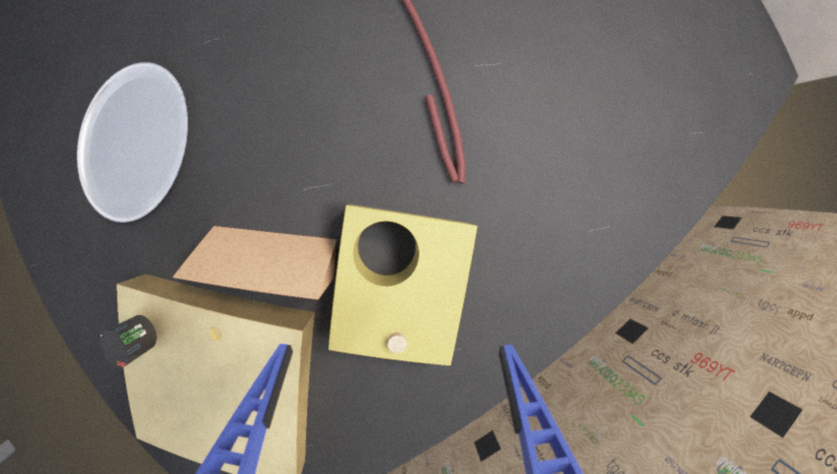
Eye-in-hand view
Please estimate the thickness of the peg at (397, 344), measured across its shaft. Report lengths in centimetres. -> 1.3
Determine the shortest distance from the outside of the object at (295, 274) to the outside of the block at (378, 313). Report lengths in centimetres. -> 0.6
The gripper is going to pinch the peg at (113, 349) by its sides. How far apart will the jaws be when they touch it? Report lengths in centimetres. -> 2.9
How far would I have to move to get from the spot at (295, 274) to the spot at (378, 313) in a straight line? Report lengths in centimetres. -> 6.2
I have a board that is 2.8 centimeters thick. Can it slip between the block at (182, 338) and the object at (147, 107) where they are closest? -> Yes
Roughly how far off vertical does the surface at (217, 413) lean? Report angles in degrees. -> 90
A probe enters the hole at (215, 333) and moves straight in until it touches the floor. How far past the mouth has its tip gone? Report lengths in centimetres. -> 0.5
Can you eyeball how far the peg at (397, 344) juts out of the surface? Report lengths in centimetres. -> 0.8
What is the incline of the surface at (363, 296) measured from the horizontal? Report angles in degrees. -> 0
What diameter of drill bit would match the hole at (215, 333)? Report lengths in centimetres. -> 1.1
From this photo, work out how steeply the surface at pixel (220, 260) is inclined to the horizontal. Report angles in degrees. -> 64
